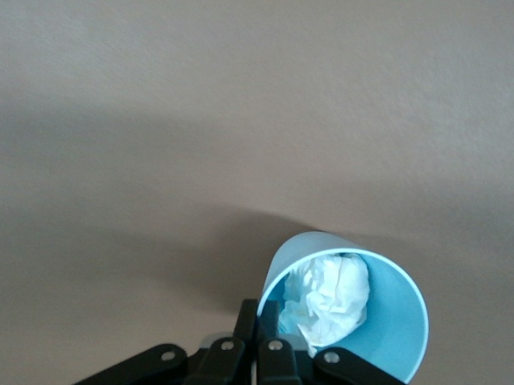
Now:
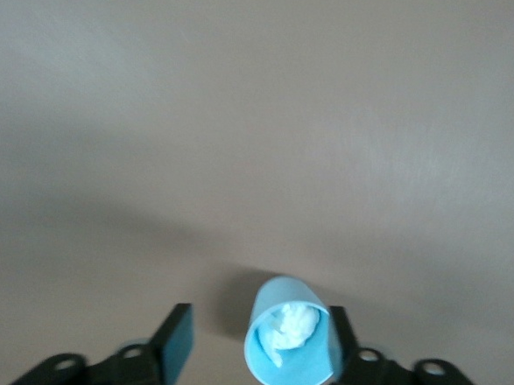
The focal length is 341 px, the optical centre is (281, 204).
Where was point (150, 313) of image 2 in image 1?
[142, 304]
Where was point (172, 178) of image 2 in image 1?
[140, 102]
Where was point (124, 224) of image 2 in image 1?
[84, 180]
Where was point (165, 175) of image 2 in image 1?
[128, 98]
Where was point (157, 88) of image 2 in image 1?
out of view
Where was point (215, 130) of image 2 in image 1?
[195, 13]
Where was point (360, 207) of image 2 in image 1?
[439, 115]
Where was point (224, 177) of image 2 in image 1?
[219, 89]
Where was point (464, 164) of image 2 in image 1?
out of view
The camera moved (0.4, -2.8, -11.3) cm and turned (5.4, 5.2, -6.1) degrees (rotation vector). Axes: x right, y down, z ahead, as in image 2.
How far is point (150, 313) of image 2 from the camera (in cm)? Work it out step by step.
Same point in image 1: (142, 304)
Lens distortion: small
Without the rotation = (142, 304) rotated by (-5.4, -5.2, 6.1) degrees = (87, 327)
Disparity in x = 87 − 150 = -63 px
Pixels from centre = 87 − 281 = -194 px
Depth = (focal length × move right − pixels from centre × move ahead) ÷ disparity = (341 × 0.4 − (-194) × (-11.3)) ÷ (-63) = (136.4 − 2192.2) ÷ (-63) = -2055.8 ÷ (-63) = 32.6 cm
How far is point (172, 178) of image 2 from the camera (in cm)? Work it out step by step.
Same point in image 1: (140, 102)
Lens distortion: small
Without the rotation = (140, 102) rotated by (-5.4, -5.2, 6.1) degrees = (117, 117)
Disparity in y = 117 − 178 = -61 px
Pixels from centre = 117 − 204 = -87 px
Depth = (focal length × move down − pixels from centre × move ahead) ÷ disparity = (341 × (-2.8) − (-87) × (-11.3)) ÷ (-61) = (-954.8 − 983.1) ÷ (-61) = -1937.9 ÷ (-61) = 31.8 cm
